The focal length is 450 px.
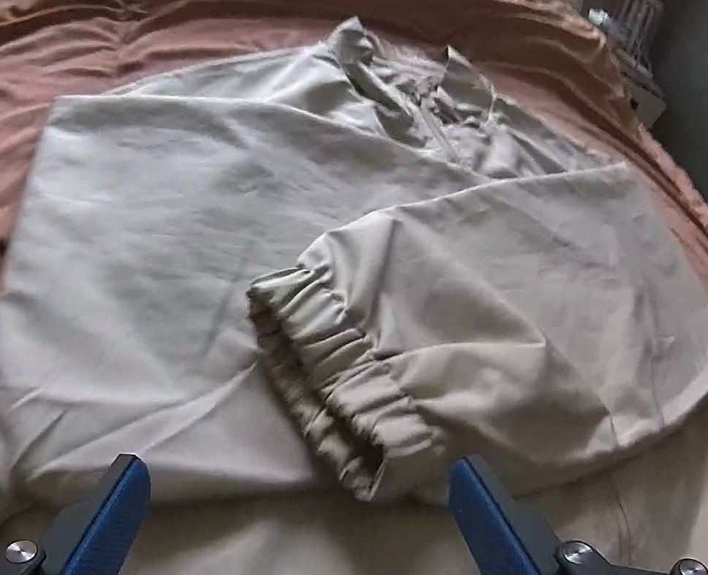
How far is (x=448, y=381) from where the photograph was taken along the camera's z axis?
20.1cm

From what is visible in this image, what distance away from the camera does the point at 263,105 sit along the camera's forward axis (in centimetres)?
30.1

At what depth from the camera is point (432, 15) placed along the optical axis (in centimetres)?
53.7

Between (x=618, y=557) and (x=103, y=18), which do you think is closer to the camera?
(x=618, y=557)

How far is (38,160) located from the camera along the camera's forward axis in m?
0.229

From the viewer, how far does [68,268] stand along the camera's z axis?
19.1 centimetres

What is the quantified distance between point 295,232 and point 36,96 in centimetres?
26.8

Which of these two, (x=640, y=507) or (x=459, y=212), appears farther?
(x=459, y=212)

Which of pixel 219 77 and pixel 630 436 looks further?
pixel 219 77

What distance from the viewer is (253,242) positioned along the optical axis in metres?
0.240

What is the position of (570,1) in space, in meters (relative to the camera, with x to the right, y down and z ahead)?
(0.510, -0.656, 0.787)

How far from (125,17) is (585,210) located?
51.3cm

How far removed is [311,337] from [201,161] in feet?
0.464

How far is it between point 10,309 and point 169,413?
0.096m

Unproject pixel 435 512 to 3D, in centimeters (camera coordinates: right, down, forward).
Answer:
(4.0, 10.0, 18.4)

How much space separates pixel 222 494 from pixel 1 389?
0.346 feet

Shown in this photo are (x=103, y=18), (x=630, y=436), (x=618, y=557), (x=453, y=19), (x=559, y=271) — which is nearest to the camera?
(x=618, y=557)

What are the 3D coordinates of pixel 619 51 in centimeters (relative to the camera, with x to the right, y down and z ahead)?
(89.4, -79.3, 114.8)

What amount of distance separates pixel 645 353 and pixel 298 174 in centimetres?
27.9

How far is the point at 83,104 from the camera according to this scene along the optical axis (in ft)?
0.875

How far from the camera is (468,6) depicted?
1.808 feet

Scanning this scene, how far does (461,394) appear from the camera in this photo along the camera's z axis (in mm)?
198

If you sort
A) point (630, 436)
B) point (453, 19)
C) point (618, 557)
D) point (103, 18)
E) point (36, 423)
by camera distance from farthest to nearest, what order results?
point (453, 19)
point (103, 18)
point (630, 436)
point (618, 557)
point (36, 423)
